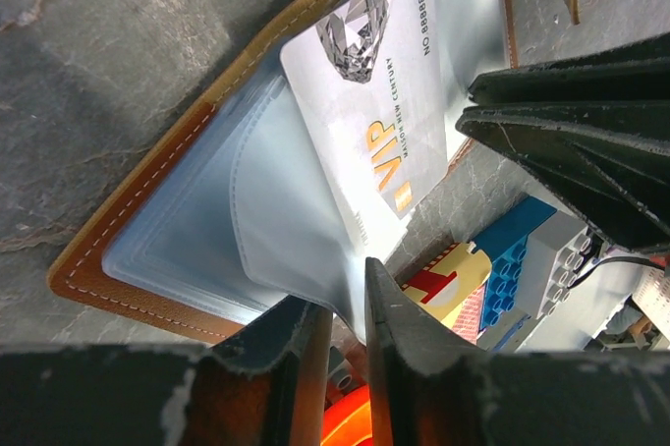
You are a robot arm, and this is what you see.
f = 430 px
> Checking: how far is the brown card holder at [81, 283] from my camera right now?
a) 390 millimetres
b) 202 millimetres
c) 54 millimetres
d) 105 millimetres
d
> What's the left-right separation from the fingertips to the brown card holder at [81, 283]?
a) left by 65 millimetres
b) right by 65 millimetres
a
